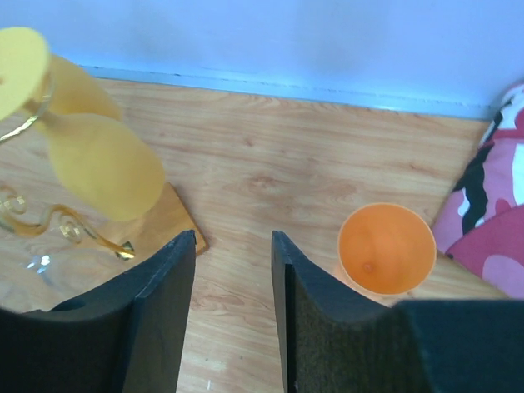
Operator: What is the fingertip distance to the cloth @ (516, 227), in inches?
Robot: about 15.7 inches
